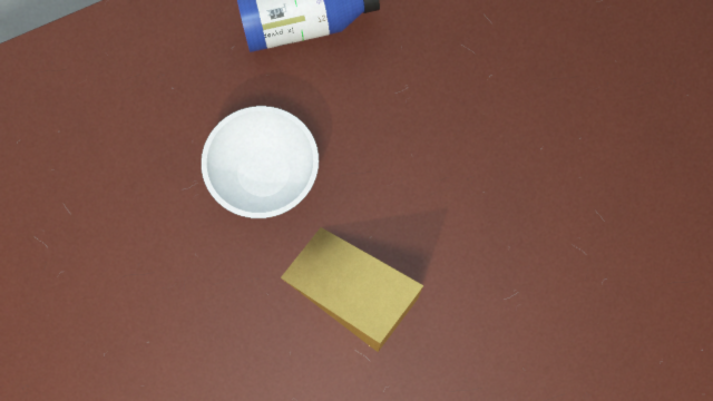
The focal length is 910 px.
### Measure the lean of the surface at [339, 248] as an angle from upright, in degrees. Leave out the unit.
56

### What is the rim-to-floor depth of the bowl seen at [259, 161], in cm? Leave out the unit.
3

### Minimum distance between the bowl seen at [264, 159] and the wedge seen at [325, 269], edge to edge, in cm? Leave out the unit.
3

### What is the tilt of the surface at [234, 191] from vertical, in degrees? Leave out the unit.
45

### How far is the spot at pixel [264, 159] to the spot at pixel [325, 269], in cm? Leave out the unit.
11

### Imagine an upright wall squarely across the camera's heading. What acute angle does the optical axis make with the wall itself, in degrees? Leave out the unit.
15

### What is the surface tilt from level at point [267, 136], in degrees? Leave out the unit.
44

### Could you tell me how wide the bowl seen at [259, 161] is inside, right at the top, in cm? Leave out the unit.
8

